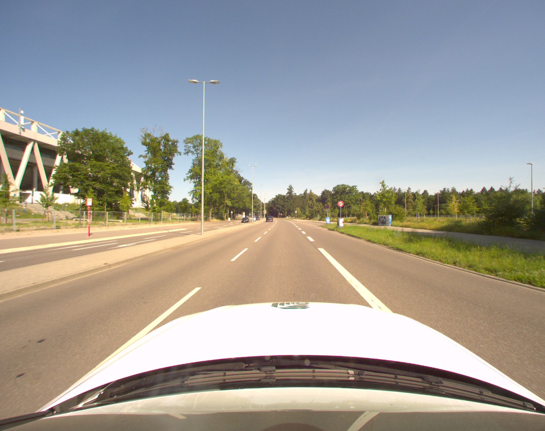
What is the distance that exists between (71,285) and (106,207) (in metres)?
53.1

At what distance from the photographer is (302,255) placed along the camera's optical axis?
8.79 metres

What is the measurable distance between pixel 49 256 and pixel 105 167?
146 feet

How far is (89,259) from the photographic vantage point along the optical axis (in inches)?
330

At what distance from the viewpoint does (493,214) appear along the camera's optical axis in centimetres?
1503

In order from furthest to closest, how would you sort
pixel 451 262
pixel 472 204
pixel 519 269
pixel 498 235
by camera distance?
pixel 472 204 → pixel 498 235 → pixel 451 262 → pixel 519 269

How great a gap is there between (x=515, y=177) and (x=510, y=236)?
13.2 ft

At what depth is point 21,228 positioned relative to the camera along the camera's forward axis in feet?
87.5

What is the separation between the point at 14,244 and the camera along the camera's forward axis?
14.6 meters

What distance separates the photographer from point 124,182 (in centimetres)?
5601

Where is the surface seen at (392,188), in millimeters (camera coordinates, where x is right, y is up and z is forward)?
(17141, 3853, 31727)

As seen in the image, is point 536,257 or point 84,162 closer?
point 536,257

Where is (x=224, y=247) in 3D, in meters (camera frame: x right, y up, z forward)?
(-2.39, -1.58, 11.90)

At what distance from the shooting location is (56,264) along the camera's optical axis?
7692 mm

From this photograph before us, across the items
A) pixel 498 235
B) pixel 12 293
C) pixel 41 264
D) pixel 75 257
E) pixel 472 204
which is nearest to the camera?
pixel 12 293

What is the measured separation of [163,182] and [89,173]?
13.0 metres

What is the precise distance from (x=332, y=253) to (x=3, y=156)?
84.3 metres

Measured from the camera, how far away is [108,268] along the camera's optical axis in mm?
7404

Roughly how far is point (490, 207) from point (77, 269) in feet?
73.3

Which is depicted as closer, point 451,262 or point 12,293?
point 12,293

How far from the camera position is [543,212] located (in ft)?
38.5

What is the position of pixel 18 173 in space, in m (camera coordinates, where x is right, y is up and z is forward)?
(-64.02, 10.61, 62.72)

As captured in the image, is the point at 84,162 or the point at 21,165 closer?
the point at 84,162
